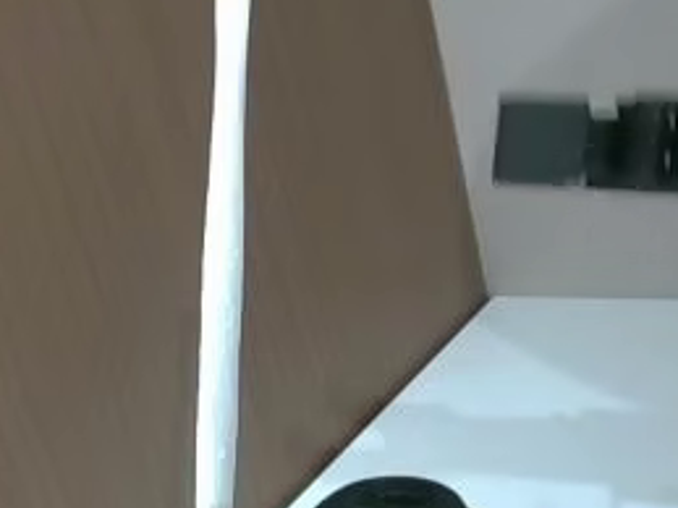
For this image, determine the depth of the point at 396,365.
Maybe 73.2 cm.
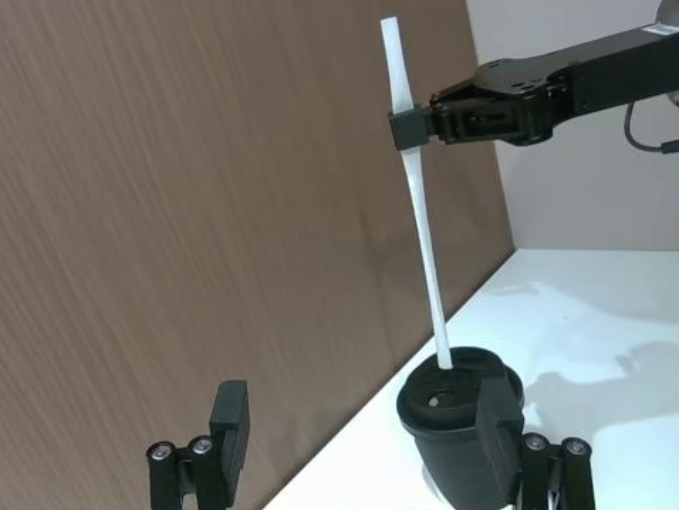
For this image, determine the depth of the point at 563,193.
Maybe 73.2 cm.
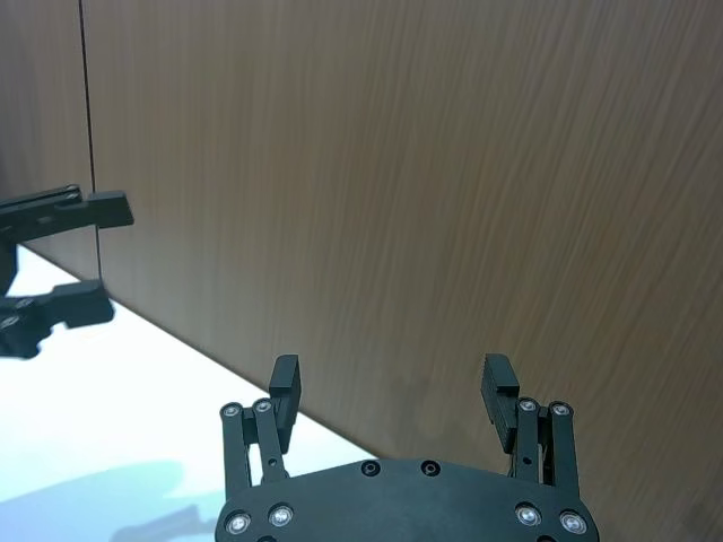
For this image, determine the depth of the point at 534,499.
Maybe 11.4 cm.
